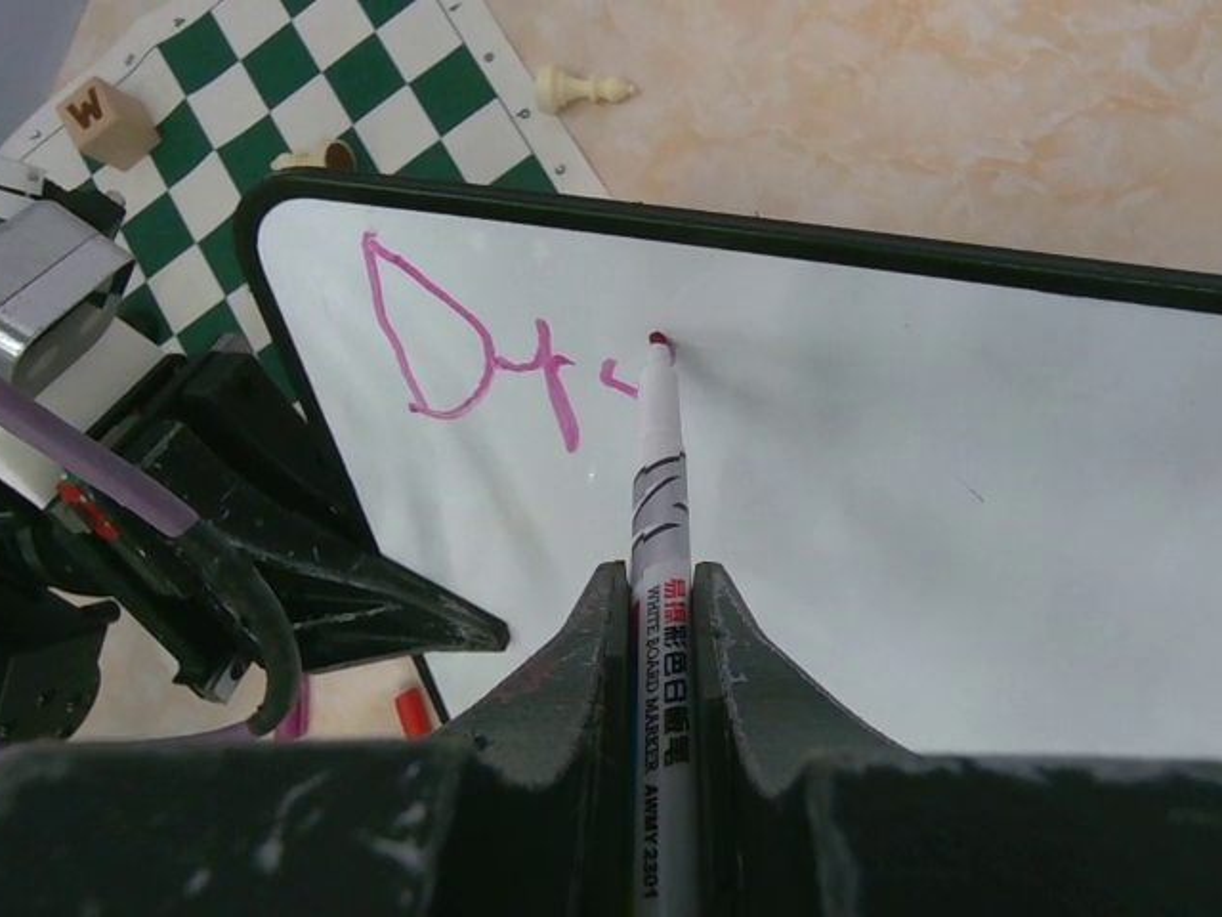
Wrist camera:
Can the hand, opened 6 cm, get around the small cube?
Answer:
yes
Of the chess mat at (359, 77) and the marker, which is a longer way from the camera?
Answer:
chess mat
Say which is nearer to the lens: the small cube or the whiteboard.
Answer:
whiteboard
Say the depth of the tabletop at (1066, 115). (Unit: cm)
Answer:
37.1
